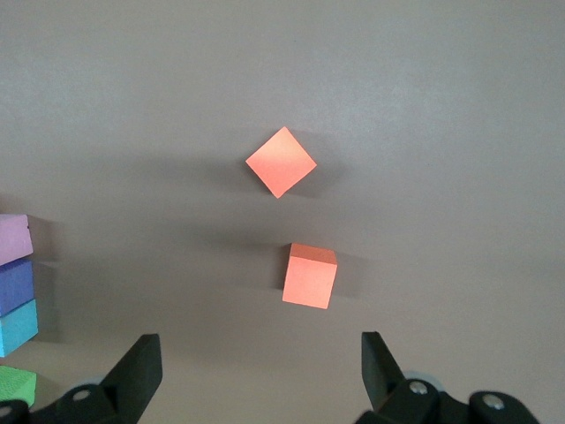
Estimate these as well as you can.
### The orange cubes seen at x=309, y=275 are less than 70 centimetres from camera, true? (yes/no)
Yes.

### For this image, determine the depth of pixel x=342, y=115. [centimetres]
The distance between the lens and pixel x=342, y=115 is 44.0 centimetres.

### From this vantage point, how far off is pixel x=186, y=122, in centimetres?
In camera coordinates, pixel x=186, y=122 has a depth of 45.3 centimetres.

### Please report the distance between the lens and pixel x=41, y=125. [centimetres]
The image puts pixel x=41, y=125 at a depth of 46.5 centimetres.

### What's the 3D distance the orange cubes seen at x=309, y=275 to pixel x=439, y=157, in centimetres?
The 3D distance between the orange cubes seen at x=309, y=275 and pixel x=439, y=157 comes to 22.8 centimetres.

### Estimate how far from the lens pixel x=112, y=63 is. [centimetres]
The depth at pixel x=112, y=63 is 44.3 centimetres.

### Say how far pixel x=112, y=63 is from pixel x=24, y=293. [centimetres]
The straight-line distance between pixel x=112, y=63 and pixel x=24, y=293 is 36.0 centimetres.

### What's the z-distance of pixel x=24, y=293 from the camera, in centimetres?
Pixel x=24, y=293 is at a depth of 50.2 centimetres.

